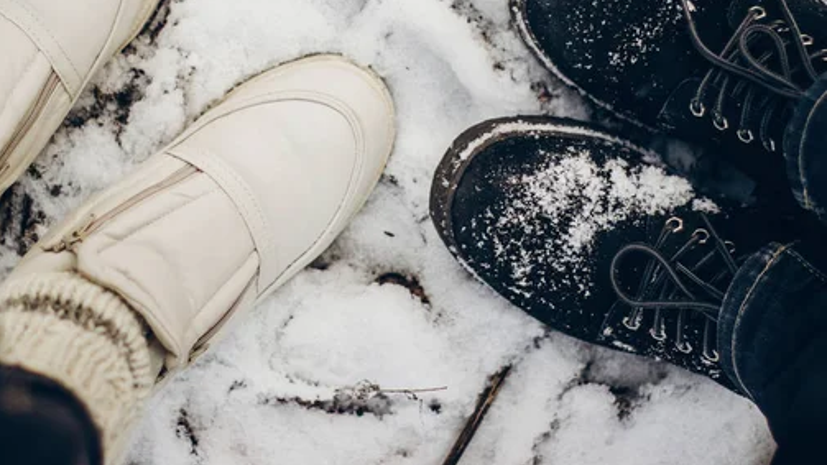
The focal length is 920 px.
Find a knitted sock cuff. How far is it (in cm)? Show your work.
Location: (76, 345)
Edge pixels: (5, 283), (140, 405)
Size in the image = sqrt((140 - 5)^2 + (405 - 283)^2) = 182 px
True size: about 8.8 cm
Distance from the camera = focal length * true size / size in the image = 920 * 8.8 / 182 = 44.5 cm
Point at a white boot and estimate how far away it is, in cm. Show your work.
Location: (199, 227)
Edge pixels: (22, 365), (383, 86)
Size in the image = sqrt((383 - 22)^2 + (365 - 86)^2) = 456 px
True size: about 27.1 cm
Distance from the camera = focal length * true size / size in the image = 920 * 27.1 / 456 = 54.7 cm
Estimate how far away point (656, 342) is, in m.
0.584
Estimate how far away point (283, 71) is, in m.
0.598
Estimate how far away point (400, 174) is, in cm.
61.6
